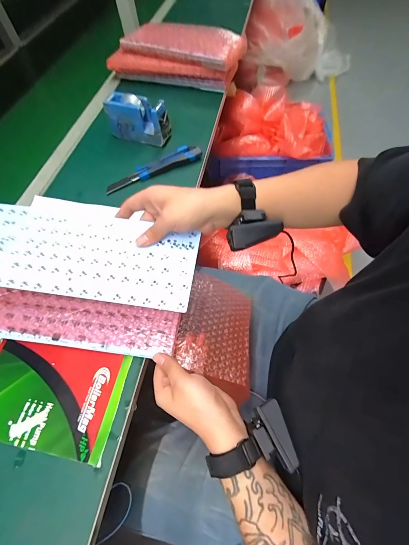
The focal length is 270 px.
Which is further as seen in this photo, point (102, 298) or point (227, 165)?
point (227, 165)

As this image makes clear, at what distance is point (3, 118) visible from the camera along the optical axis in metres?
1.187

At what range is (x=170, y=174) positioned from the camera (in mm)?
565

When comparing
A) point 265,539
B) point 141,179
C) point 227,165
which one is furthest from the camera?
point 227,165

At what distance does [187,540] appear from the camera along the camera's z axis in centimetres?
41.5

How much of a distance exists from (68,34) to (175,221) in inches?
44.28

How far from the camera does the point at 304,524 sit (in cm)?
28.3

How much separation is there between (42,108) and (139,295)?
1.326m

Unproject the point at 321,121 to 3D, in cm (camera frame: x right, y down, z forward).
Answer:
(51.5, -66.7, 118.6)

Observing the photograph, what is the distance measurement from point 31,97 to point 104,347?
4.315ft

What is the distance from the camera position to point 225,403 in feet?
1.058

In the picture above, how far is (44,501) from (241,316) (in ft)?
1.135

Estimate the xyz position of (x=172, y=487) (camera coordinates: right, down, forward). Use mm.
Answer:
(-51, 341, 427)

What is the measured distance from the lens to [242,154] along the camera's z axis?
1.107 m

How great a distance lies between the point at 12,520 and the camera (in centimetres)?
30.5

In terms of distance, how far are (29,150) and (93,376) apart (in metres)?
1.396

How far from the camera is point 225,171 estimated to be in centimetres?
114.0

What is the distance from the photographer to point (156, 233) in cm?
34.7

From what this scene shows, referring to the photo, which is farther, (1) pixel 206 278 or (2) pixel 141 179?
(2) pixel 141 179

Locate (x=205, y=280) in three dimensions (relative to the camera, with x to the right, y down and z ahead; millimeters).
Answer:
(2, 13, 441)

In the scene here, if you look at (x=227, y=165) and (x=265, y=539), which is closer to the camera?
(x=265, y=539)

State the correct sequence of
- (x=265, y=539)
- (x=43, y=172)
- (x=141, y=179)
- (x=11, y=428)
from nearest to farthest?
(x=265, y=539) < (x=11, y=428) < (x=141, y=179) < (x=43, y=172)

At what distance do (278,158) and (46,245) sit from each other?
3.291ft
